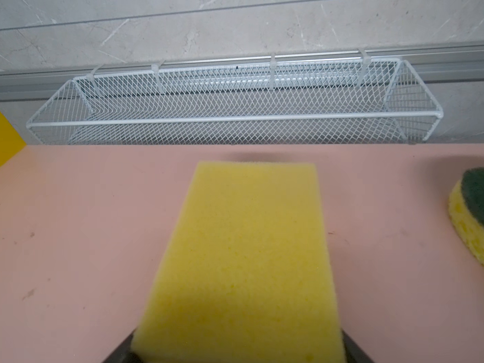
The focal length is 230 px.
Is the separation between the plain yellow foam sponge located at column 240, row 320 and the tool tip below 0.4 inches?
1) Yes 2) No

2) No

